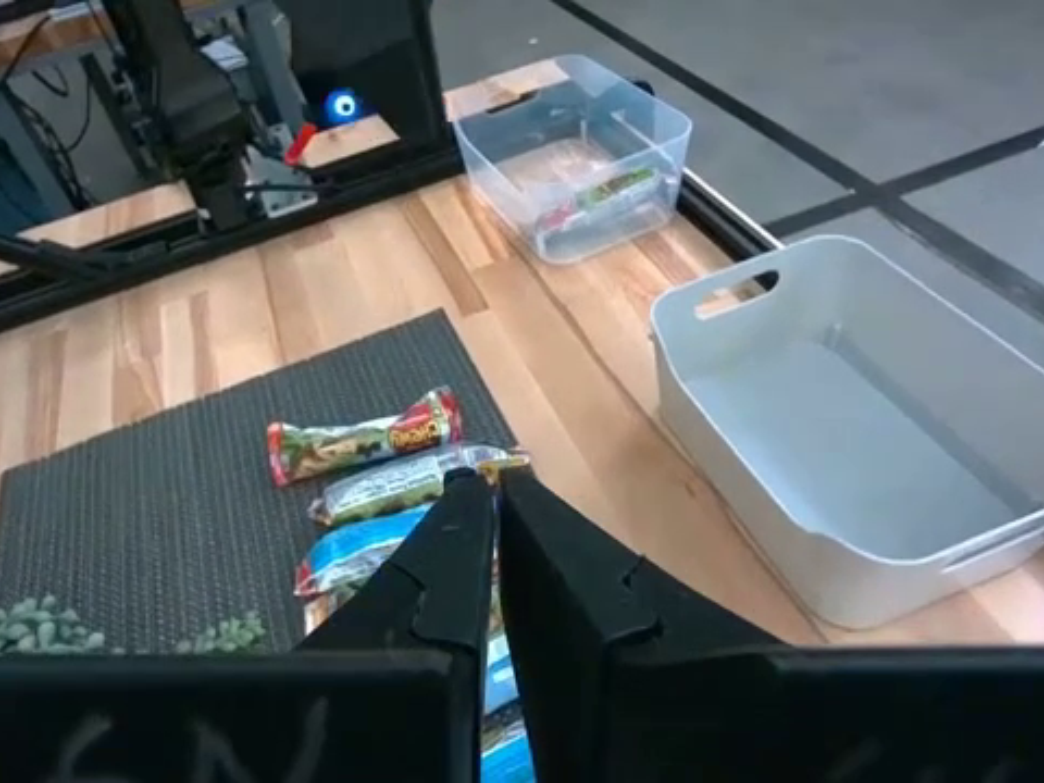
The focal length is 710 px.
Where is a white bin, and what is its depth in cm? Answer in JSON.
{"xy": [903, 457], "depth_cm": 39.8}
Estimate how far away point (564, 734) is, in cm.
7.4
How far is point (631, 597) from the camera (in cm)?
6.7
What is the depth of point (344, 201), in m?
0.689
